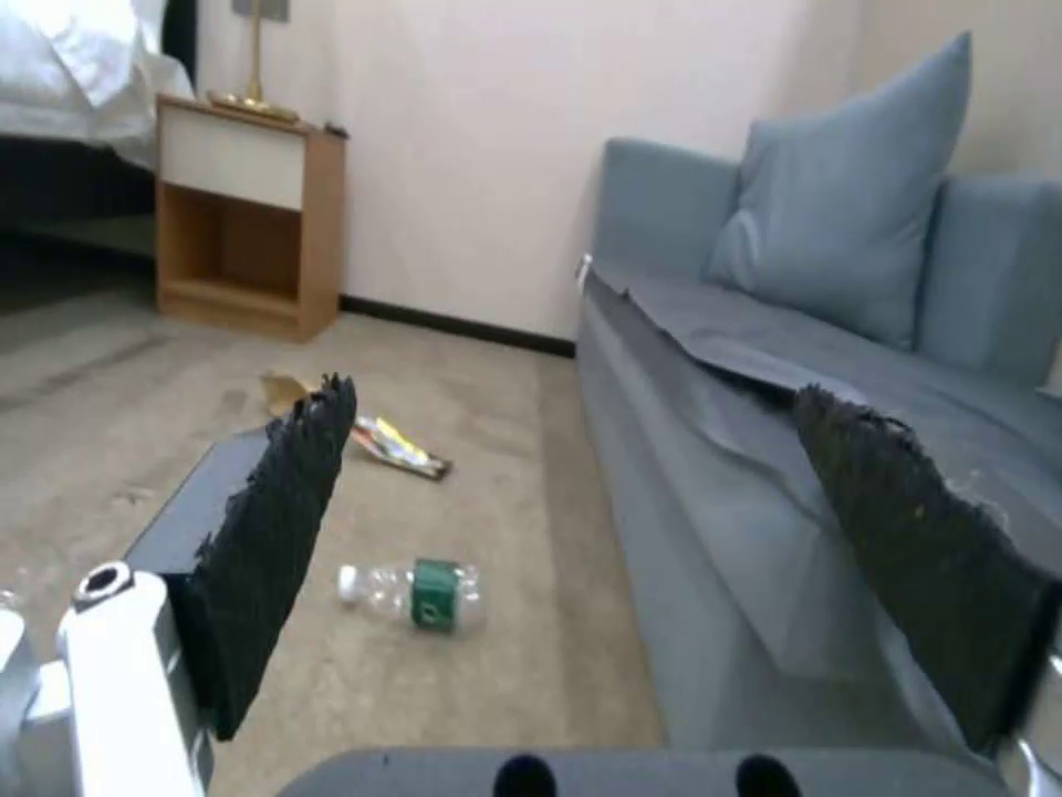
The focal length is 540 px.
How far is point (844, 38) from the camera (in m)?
1.729
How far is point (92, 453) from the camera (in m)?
0.866
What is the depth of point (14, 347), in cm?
113.6
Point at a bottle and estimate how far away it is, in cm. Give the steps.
Position in the image: (413, 591)
Opposite edges: (339, 597), (481, 597)
Apparent span = 481 - 339 = 142 px
Actual span ≈ 18.2 cm
Distance from the camera = focal length × actual span / apparent span = 540 × 18.2 / 142 = 69.2 cm
